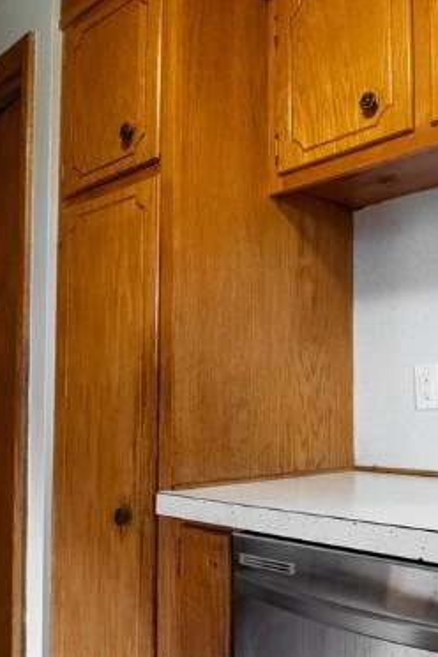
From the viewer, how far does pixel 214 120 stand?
1748mm

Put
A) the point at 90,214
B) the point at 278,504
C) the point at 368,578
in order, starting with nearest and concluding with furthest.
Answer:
the point at 368,578
the point at 278,504
the point at 90,214

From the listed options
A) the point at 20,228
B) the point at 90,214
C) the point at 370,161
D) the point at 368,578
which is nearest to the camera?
the point at 368,578

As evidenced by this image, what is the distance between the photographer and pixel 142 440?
1.68m

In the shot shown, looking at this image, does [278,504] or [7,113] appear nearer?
[278,504]

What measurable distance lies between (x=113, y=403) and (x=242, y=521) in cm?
56

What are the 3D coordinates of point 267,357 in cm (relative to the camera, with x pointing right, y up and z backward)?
(12, -7, -178)

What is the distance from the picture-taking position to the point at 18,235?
2401mm

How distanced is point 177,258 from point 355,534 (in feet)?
2.55

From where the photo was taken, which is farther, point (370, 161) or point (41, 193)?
point (41, 193)

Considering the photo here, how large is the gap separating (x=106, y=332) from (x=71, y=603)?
70 cm

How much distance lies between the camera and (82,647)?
183cm

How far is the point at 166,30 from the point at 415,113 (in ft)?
2.05

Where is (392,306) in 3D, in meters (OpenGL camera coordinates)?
(0.47, 0.06, -1.91)

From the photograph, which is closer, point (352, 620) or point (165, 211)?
point (352, 620)

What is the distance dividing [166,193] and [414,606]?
40.9 inches

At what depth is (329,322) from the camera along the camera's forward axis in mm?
1939

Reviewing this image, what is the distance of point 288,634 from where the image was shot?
1238 millimetres

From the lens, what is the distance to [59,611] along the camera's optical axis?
192 cm

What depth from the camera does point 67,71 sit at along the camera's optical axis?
207cm

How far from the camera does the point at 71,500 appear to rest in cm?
192

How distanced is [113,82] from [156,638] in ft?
4.38

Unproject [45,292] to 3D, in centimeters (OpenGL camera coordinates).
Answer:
(-48, 10, -208)
